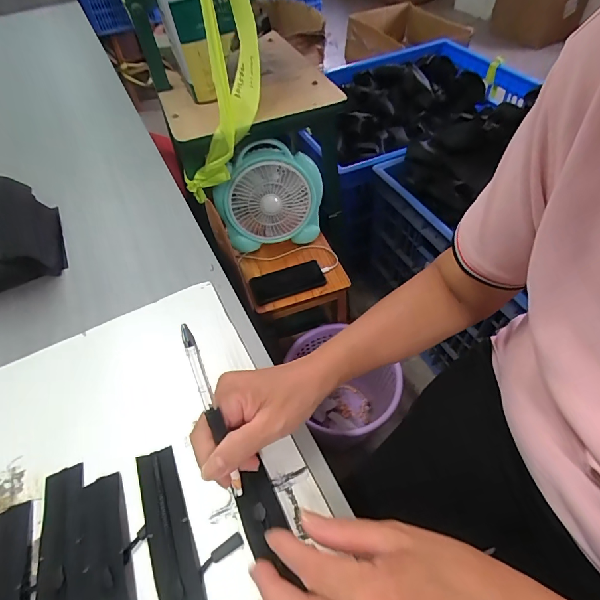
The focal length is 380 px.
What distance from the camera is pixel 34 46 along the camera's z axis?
0.97 m

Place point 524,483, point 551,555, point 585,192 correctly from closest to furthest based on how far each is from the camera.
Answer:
1. point 585,192
2. point 551,555
3. point 524,483

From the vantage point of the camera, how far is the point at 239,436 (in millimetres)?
282

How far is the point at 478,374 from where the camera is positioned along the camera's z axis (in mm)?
479

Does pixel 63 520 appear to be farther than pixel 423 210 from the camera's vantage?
No

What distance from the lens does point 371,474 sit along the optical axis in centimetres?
48.4

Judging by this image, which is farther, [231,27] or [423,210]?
[423,210]

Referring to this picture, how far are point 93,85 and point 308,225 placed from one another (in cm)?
67.0

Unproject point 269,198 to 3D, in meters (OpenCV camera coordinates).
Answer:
(-0.067, -0.224, 0.834)

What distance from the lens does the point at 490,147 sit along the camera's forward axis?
2.957ft

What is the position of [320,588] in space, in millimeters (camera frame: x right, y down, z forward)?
(12, 169, 222)

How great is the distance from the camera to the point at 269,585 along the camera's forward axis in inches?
9.40

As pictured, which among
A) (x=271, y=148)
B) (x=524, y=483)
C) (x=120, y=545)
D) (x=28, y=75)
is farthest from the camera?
(x=28, y=75)

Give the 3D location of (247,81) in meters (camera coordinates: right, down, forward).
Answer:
(-0.094, -0.395, 0.686)

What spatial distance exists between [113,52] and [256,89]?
6.150 feet

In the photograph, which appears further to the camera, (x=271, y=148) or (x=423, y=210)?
(x=423, y=210)

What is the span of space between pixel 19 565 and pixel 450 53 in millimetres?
1924

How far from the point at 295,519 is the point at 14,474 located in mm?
251

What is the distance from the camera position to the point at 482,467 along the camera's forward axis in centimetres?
45.4

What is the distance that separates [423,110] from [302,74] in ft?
2.19

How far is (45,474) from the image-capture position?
33.2 centimetres

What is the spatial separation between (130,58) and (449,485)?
255.2 centimetres

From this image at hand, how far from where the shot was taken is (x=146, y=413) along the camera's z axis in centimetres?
35.9
